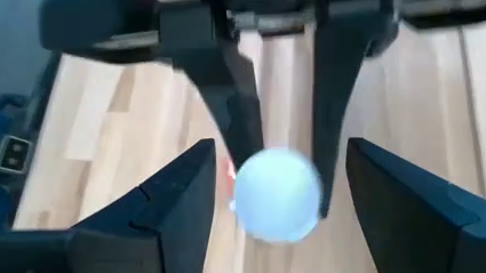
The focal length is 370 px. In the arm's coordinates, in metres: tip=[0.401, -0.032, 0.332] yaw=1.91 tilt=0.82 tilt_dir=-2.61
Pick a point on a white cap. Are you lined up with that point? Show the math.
White cap: at (279, 179)
Where the gripper would land if it went straight down: (289, 153)
Offset right in the picture ≈ -0.004 m
Offset up in the picture ≈ -0.008 m
Picture right, in the arm's axes = (cos(yaw), sin(yaw)) = (cos(1.91), sin(1.91)) = (-0.333, 0.943)
Picture up, in the arm's axes = (-sin(yaw), cos(yaw)) = (-0.943, -0.333)
Move = offset right × picture right + offset up × picture up = -0.004 × (-0.333, 0.943) + (-0.008) × (-0.943, -0.333) = (0.009, -0.001) m
Goal = tip + move = (0.401, -0.032) + (0.009, -0.001) = (0.410, -0.033) m
Length of the move = √(0.009² + (-0.001)²) = 0.009 m
Lined up (within 0.02 m)? 0.009 < 0.02, so yes
